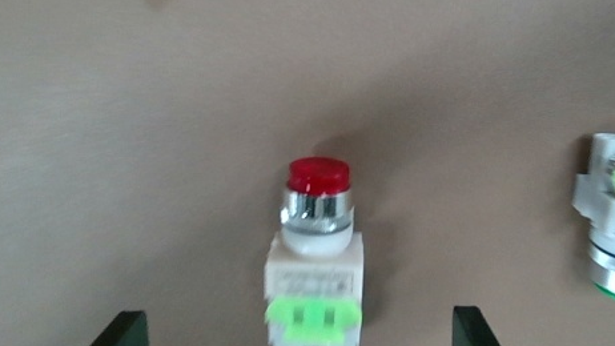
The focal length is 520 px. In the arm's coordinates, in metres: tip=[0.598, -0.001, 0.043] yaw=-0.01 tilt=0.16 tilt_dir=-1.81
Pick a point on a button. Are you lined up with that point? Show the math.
Button: at (317, 258)
Spot straight below the gripper: (310, 273)
Error right in the image ≈ 0.002 m
Error up in the image ≈ 0.004 m
Image right, in the arm's axes = (cos(yaw), sin(yaw)) = (cos(-0.01), sin(-0.01)) = (1.000, -0.010)
Image up, in the arm's axes = (-sin(yaw), cos(yaw)) = (0.010, 1.000)
Move = error right × image right + error up × image up = 0.002 × (1.000, -0.010) + 0.004 × (0.010, 1.000) = (0.002, 0.004) m
Target = tip + move = (0.598, -0.001) + (0.002, 0.004) = (0.600, 0.003) m
Length of the move = √(0.002² + 0.004²) = 0.004 m
Lined up (within 0.02 m)? 0.004 < 0.02, so yes
